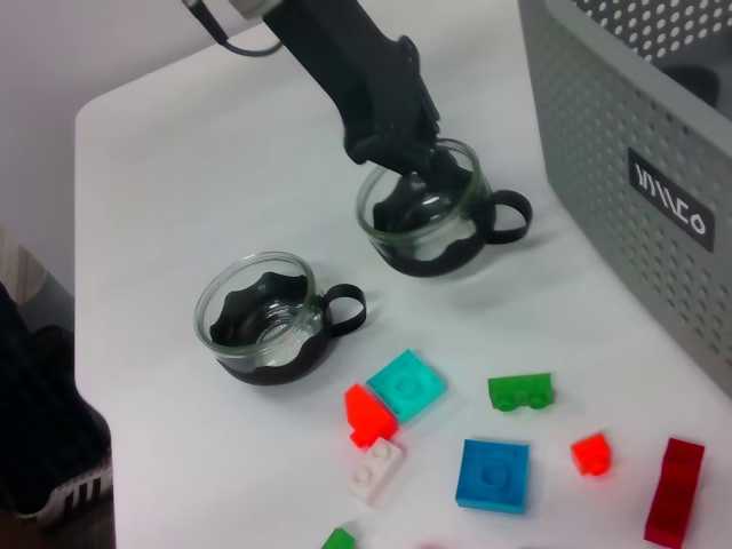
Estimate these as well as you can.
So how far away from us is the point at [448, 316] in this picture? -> In camera coordinates, the point at [448, 316] has a depth of 41.5 centimeters.
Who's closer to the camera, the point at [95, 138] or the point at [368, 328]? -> In this photo, of the point at [95, 138] and the point at [368, 328], the one closer to the camera is the point at [368, 328].
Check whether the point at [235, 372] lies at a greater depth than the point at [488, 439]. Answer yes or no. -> yes
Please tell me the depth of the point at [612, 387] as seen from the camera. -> The point at [612, 387] lies at roughly 35.5 centimeters from the camera.
